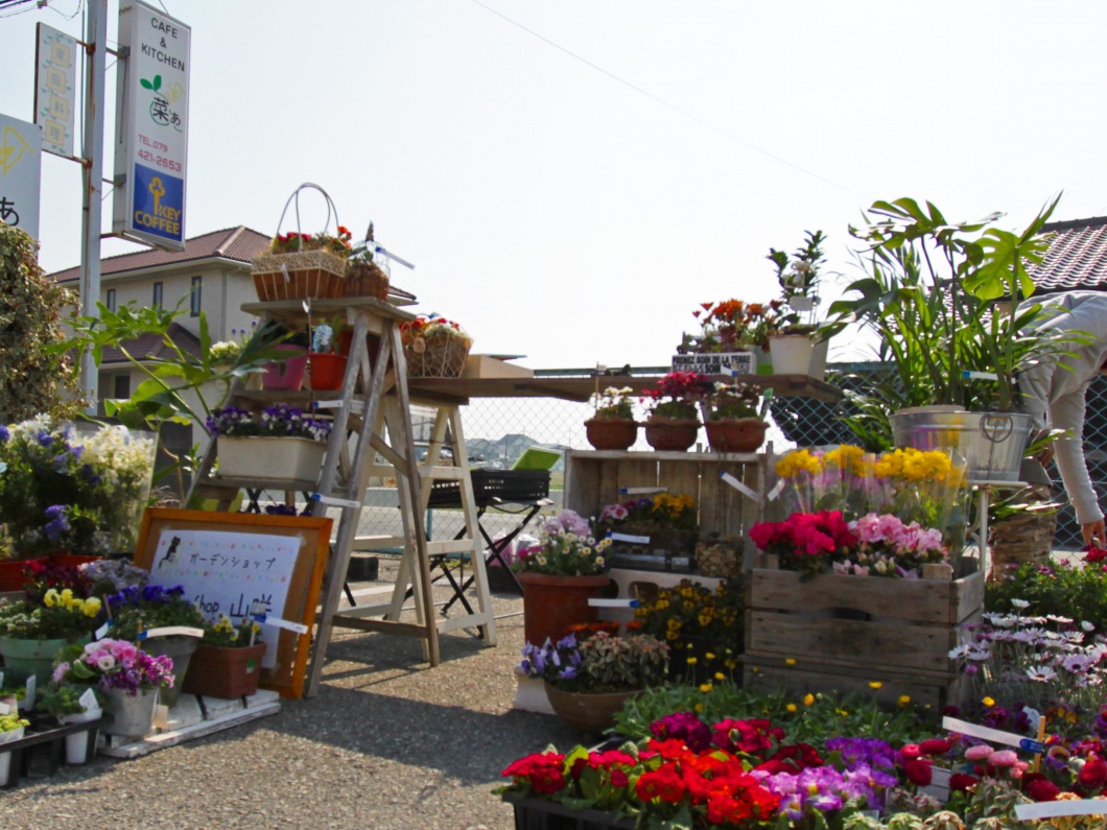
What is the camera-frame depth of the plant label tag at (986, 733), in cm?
262.9
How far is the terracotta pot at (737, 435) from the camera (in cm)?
457.8
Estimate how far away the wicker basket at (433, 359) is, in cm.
508.2
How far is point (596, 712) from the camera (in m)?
3.61
